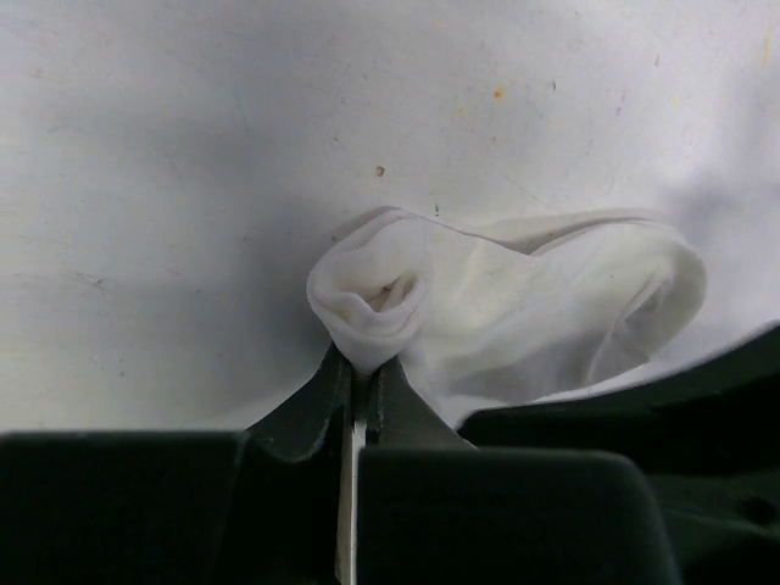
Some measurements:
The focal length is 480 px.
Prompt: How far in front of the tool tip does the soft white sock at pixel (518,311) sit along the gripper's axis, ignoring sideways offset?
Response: 3.7 cm in the pointing direction.

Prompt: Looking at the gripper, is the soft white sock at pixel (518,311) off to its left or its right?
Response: It's right for the soft white sock at pixel (518,311).

